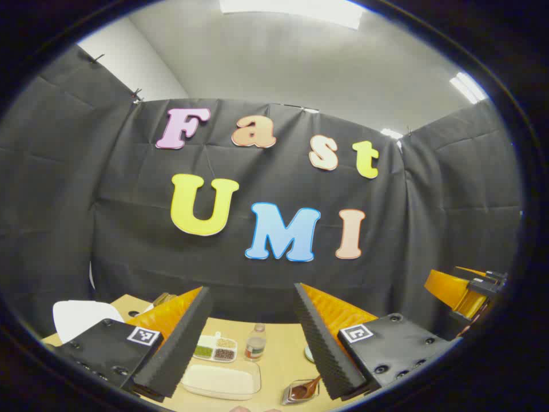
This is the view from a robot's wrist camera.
Given the spot at x=373, y=234 and the spot at x=323, y=103, return the one farther from the camera.
Answer: spot at x=323, y=103
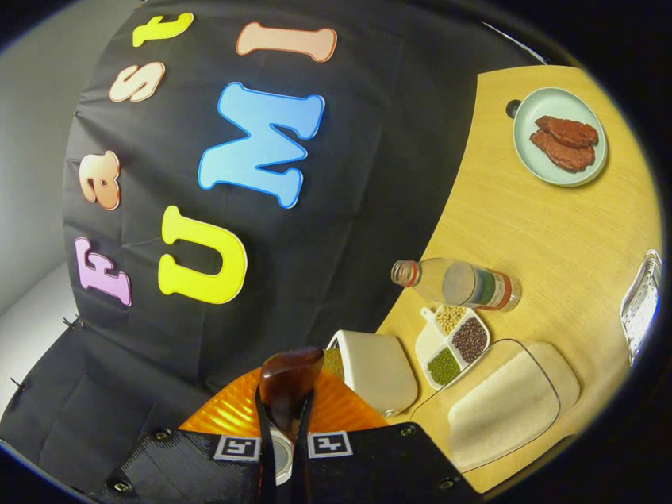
Given the spot at x=170, y=412 and the spot at x=353, y=360, return the one farther from the camera.
Answer: spot at x=170, y=412
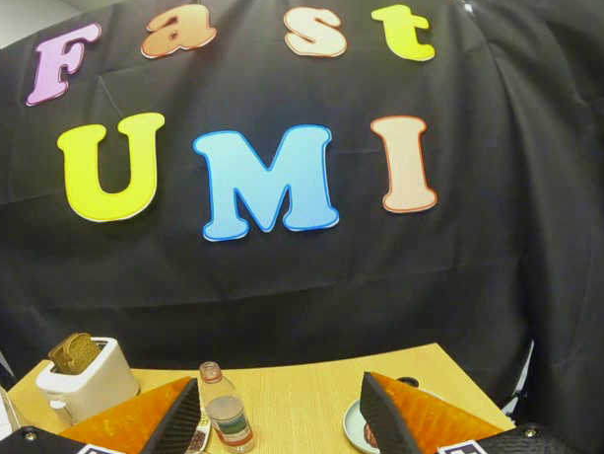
Given the spot at x=383, y=337 and the pale plate located at x=357, y=427, return the one farther from the camera.
Answer: spot at x=383, y=337
